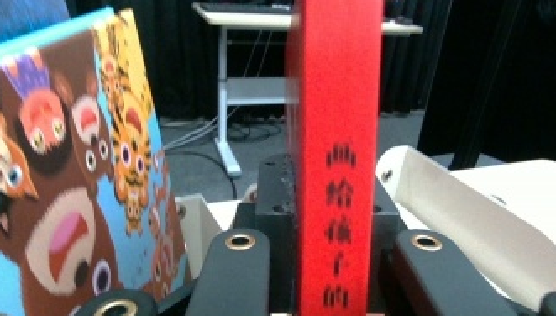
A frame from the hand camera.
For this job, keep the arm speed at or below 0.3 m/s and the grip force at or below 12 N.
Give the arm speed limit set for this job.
0.3 m/s
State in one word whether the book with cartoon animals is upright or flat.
Upright
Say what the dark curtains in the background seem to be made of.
Fabric
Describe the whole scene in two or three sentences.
Dark gripper fingers are around a red object with black Chinese characters running down it, and a colorful book with cartoon animals stands to the left. White bin-like or panel-like pieces are visible behind them. In the background there is a white table or desk, cables on a grey floor and dark curtains.
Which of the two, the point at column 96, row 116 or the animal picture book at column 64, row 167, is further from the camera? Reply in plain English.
The point at column 96, row 116, I'd say.
